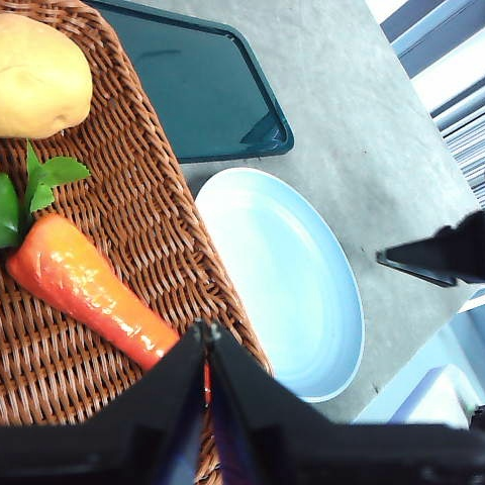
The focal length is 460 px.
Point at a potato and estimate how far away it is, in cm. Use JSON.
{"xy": [3, 77], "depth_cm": 23.1}
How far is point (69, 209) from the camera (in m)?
0.29
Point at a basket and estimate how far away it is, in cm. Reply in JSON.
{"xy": [129, 203], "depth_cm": 29.3}
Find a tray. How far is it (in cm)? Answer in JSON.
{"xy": [188, 85], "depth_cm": 44.0}
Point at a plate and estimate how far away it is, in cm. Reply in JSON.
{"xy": [281, 283], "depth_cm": 40.4}
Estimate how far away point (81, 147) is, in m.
0.31
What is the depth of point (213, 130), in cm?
43.2
